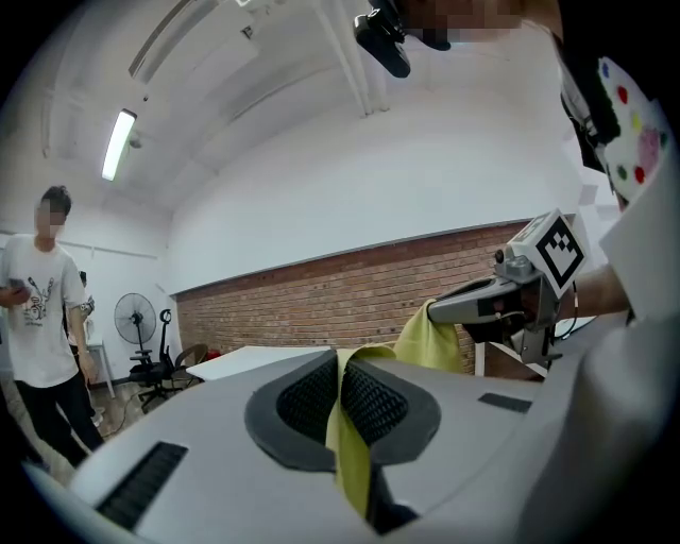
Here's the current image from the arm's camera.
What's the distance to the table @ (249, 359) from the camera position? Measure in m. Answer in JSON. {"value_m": 0.96}
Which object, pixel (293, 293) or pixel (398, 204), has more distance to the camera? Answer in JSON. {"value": "pixel (293, 293)"}
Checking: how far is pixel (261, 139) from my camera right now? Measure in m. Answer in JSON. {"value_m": 1.64}
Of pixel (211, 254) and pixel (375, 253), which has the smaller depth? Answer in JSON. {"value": "pixel (375, 253)"}
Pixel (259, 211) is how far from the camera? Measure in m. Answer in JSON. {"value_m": 1.50}
